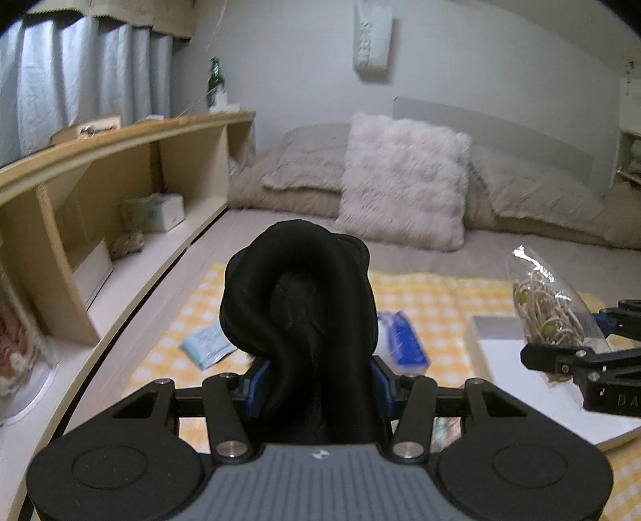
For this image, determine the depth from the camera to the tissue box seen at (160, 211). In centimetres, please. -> 66.9 centimetres
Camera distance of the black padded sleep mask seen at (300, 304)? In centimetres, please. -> 16.1 centimetres
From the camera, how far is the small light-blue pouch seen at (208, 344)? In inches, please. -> 16.5 inches
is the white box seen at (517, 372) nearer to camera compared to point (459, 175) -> yes
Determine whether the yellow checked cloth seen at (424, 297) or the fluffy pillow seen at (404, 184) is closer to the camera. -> the yellow checked cloth
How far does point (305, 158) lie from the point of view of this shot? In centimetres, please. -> 86.5 centimetres
